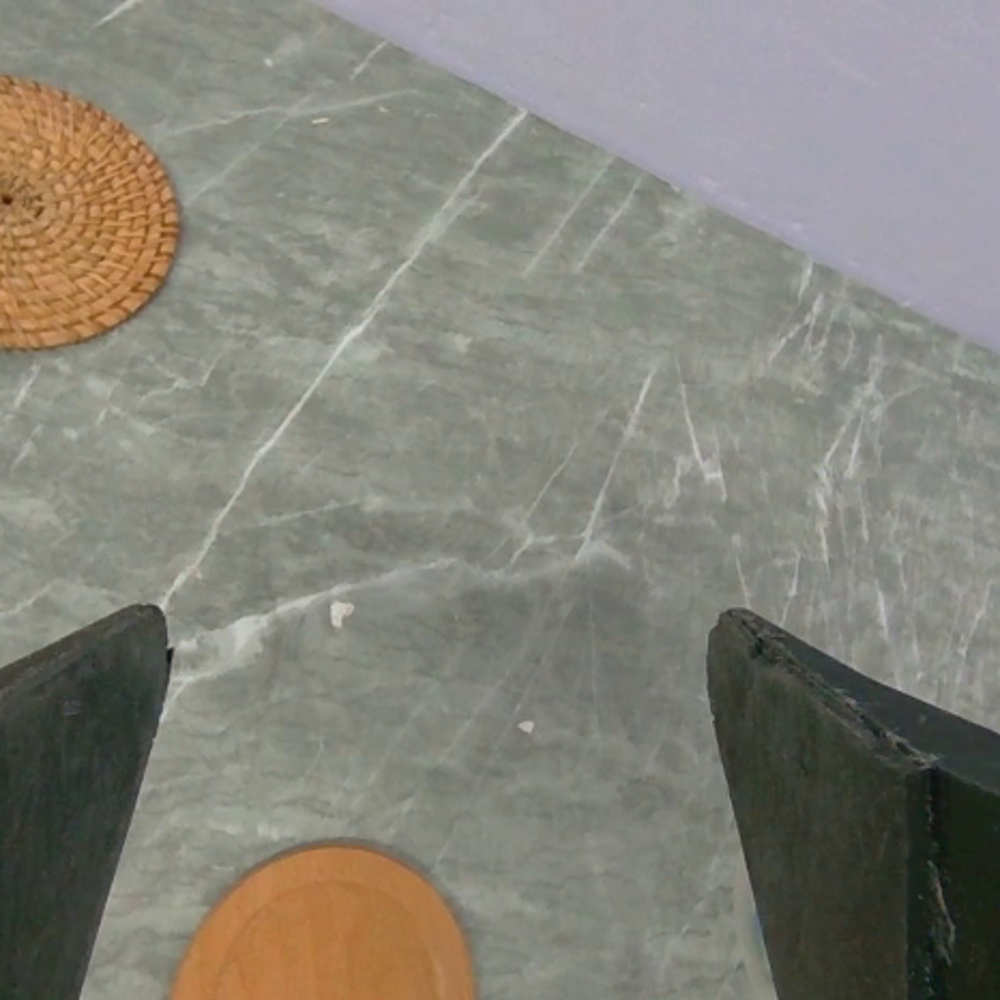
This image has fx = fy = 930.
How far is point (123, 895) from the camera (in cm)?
26.3
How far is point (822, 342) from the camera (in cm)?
44.8
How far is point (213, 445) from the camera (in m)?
0.317
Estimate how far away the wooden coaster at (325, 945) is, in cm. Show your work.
True size ≈ 8.1 cm
Opposite edges: (194, 936), (462, 936)
Size in pixels = 462 - 194 = 268 px
Depth = focal length × true size / size in pixels = 930 × 8.1 / 268 = 28.1 cm
